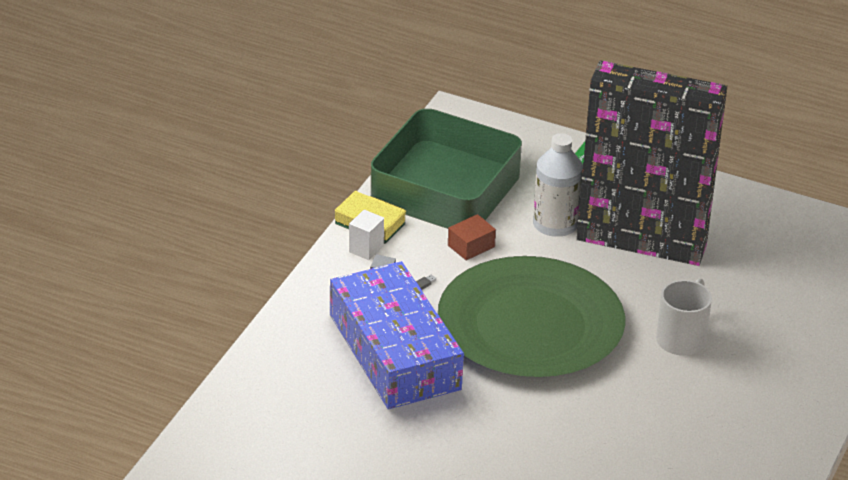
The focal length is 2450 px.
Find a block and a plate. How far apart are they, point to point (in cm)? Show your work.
Block: pixel (366, 235), depth ≈ 357.0 cm
Plate: pixel (532, 316), depth ≈ 350.1 cm
Gap across the image ≈ 26.6 cm
Depth gap = 357.0 - 350.1 = 6.9 cm
Total distance = sqrt(gap across the image^2 + depth gap^2) = sqrt(26.6^2 + 6.9^2) = 27.5 cm
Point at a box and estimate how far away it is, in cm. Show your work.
Location: (396, 335)
Opposite edges: (356, 358), (434, 310)
Size in the image = sqrt((434 - 356)^2 + (358 - 310)^2) = 92 px
Real size ≈ 12.8 cm
Distance from the camera = focal length * real size / size in the image = 2450 * 12.8 / 92 = 340.9 cm
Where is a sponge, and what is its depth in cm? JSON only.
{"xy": [372, 206], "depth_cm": 365.3}
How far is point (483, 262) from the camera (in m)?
3.568
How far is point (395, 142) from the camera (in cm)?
374.3
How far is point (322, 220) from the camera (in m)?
4.875
